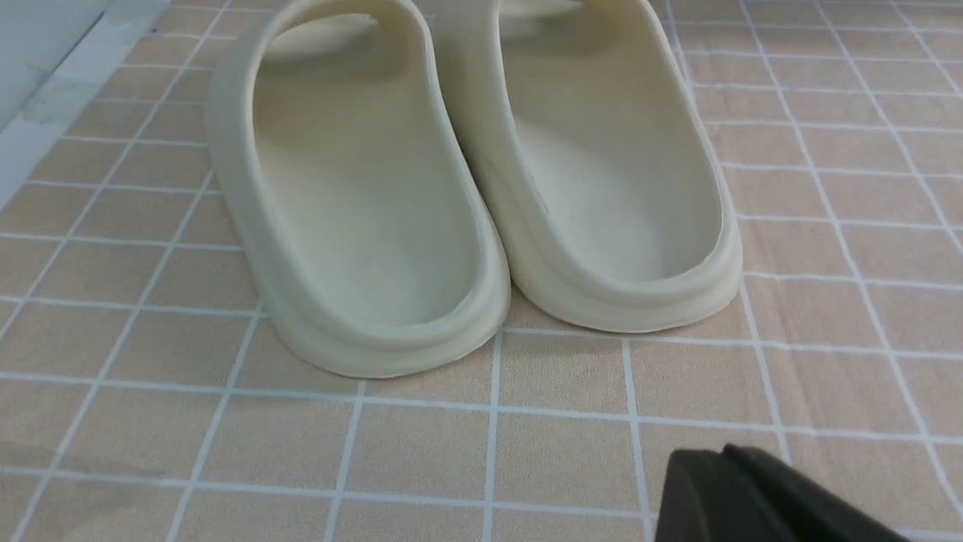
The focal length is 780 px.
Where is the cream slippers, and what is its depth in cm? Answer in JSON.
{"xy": [462, 169], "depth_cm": 30.7}
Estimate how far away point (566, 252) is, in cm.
28.1
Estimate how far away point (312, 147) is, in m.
0.36
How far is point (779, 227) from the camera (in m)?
0.34
